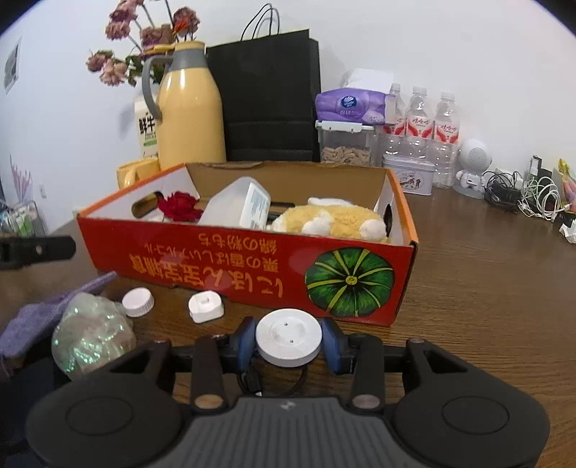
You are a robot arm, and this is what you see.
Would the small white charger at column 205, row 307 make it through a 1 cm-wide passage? No
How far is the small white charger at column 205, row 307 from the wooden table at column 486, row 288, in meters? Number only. 0.27
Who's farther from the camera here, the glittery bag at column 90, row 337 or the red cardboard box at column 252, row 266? red cardboard box
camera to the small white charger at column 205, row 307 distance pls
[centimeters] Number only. 20
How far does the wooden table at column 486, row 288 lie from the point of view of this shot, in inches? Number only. 9
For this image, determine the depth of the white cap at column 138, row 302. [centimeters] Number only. 20
